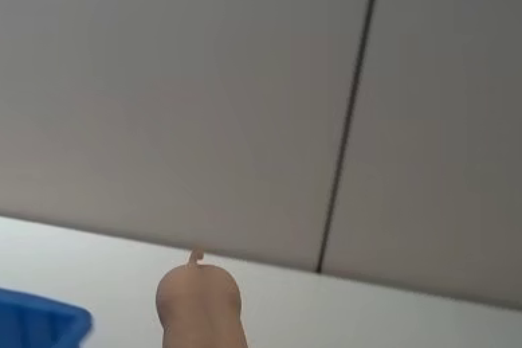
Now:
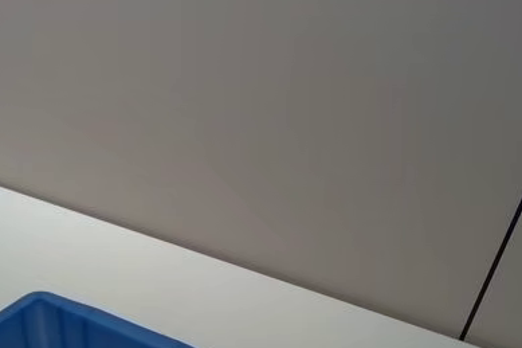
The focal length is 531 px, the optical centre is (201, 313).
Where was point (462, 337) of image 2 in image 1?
[318, 270]
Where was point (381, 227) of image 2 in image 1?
[228, 175]
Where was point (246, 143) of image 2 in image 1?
[87, 106]
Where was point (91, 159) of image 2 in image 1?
out of view
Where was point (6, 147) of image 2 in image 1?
out of view
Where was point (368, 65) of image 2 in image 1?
[188, 15]
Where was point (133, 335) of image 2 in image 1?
out of view
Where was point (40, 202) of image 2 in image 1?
out of view
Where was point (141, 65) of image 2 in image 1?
out of view
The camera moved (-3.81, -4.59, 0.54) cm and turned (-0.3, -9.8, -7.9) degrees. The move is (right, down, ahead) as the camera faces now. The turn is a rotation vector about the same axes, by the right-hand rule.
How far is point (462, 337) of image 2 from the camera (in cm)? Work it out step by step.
In image 1: (318, 270)
Lens distortion: small
With the camera's turn undone = (318, 270) rotated by (0.3, 9.8, 7.9) degrees = (423, 289)
Disparity in y = 289 - 337 = -48 px
Pixels from centre = 289 - 313 = -24 px
Depth = (focal length * move down - pixels from centre * move ahead) / disparity = (531 * (-4.59) - (-24) * 0.54) / (-48) = (-2437.29 - (-12.96)) / (-48) = -2424.33 / (-48) = 50.5 cm
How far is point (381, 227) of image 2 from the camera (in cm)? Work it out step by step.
In image 1: (228, 175)
Lens distortion: small
With the camera's turn undone = (228, 175) rotated by (0.3, 9.8, 7.9) degrees = (340, 180)
Disparity in y = 180 - 227 = -47 px
Pixels from centre = 180 - 313 = -133 px
Depth = (focal length * move down - pixels from centre * move ahead) / disparity = (531 * (-4.59) - (-133) * 0.54) / (-47) = (-2437.29 - (-71.82)) / (-47) = -2365.47 / (-47) = 50.3 cm
